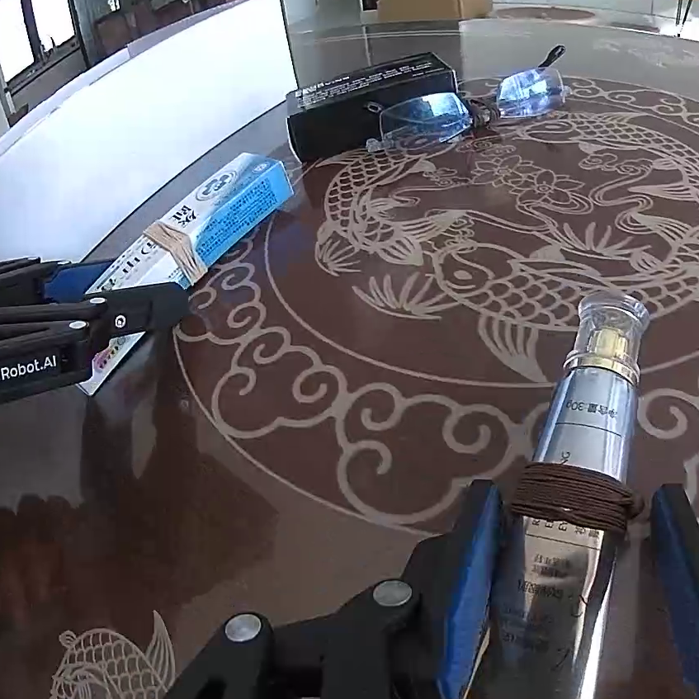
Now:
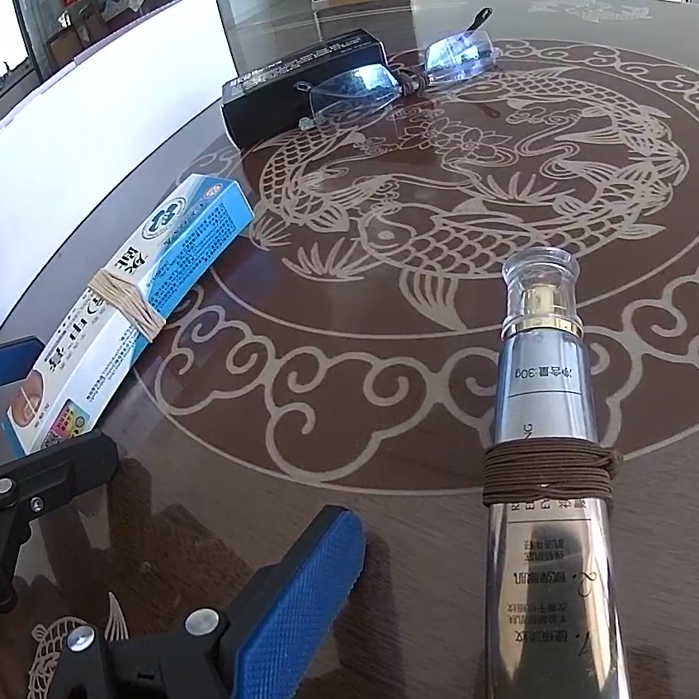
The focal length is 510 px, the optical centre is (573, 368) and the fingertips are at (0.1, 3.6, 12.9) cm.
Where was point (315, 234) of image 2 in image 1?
[387, 265]
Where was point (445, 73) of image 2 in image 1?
[512, 107]
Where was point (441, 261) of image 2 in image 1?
[520, 308]
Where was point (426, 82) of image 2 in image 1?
[496, 115]
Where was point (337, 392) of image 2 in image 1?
[415, 434]
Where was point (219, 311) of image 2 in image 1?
[284, 333]
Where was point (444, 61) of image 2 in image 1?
[514, 95]
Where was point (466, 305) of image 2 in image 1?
[547, 358]
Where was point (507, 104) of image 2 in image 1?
[578, 147]
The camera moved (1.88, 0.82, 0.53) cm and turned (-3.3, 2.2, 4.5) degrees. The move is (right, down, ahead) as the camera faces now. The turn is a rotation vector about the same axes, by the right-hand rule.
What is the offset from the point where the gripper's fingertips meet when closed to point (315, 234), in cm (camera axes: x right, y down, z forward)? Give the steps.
Same point in image 1: (387, 265)
Lens distortion: too large to triangulate
Estimated depth ≈ 18.4 cm
Right of the camera ≈ -10.6 cm
Down from the camera ≈ -5.4 cm
From the fingertips = (right, down, depth) − fingertips = (-10.6, -5.4, 18.4) − (0.1, 3.6, 12.9) = (-10.7, -9.0, 5.5) cm
If I closed now, would that point be between the fingertips? no
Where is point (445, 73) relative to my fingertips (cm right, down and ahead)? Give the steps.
Same point in image 1: (512, 107)
Lens distortion: too large to triangulate
Estimated depth ≈ 26.3 cm
Right of the camera ≈ -7.8 cm
Down from the camera ≈ -17.7 cm
From the fingertips = (right, down, depth) − fingertips = (-7.8, -17.7, 26.3) − (0.1, 3.6, 12.9) = (-7.9, -21.3, 13.4) cm
If I closed now, would that point be between the fingertips? no
